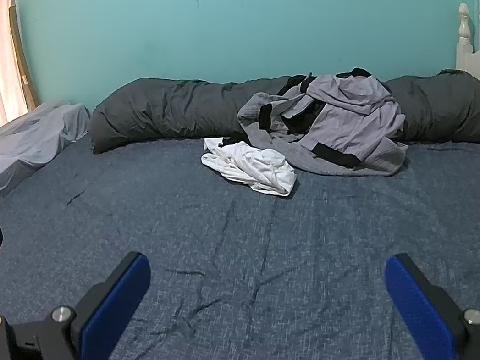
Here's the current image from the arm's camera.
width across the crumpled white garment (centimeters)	10.8
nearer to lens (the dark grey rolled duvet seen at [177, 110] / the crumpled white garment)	crumpled white garment
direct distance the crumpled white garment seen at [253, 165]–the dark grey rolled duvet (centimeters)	50.8
